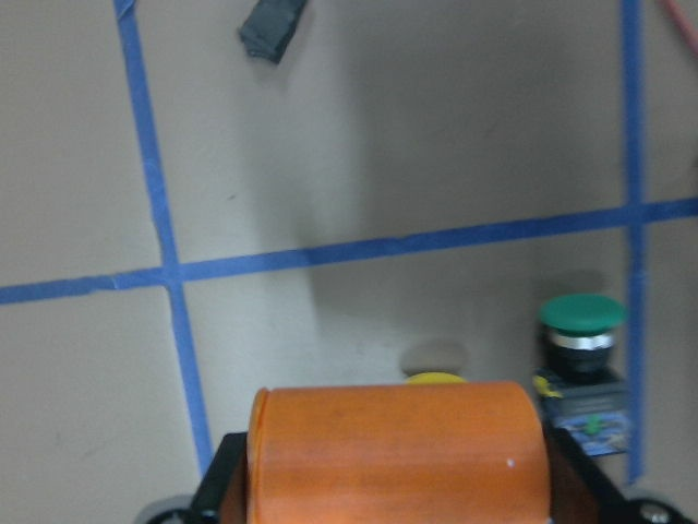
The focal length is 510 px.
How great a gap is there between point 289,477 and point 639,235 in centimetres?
24.6

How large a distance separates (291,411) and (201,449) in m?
0.21

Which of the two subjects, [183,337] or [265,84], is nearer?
[265,84]

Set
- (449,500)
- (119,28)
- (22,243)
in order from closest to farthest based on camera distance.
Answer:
(449,500)
(119,28)
(22,243)

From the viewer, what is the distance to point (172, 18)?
0.27 meters

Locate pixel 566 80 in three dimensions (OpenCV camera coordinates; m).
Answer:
(0.118, -0.101, 0.278)

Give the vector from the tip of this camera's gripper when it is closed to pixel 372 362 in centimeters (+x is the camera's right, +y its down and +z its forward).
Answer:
(0.0, 0.2, 14.6)

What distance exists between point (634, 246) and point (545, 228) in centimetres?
5.1

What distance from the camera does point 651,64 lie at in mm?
277

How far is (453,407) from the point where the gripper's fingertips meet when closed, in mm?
27

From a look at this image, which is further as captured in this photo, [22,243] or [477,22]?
[22,243]

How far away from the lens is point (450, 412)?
145mm

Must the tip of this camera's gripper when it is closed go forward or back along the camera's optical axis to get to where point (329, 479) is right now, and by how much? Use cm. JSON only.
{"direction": "back", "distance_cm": 2.6}

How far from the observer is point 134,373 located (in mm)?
311

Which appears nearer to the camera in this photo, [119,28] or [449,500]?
[449,500]

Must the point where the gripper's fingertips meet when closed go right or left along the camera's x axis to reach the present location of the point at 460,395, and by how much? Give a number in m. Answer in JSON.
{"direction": "right", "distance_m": 0.020}

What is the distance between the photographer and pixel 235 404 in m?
0.32

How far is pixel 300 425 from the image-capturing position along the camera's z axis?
0.464ft

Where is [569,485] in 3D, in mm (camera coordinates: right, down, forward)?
(54, 55, 126)

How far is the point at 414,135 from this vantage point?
0.28m

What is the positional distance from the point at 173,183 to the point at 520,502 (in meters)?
0.24

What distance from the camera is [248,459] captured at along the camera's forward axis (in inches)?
5.47

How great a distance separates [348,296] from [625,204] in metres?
0.17

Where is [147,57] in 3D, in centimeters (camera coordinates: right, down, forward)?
(-11.1, -11.2, 27.4)

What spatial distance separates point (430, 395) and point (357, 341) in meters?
0.15

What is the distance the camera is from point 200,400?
31.5cm

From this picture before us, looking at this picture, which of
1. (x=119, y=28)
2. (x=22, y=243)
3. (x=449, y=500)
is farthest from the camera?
(x=22, y=243)
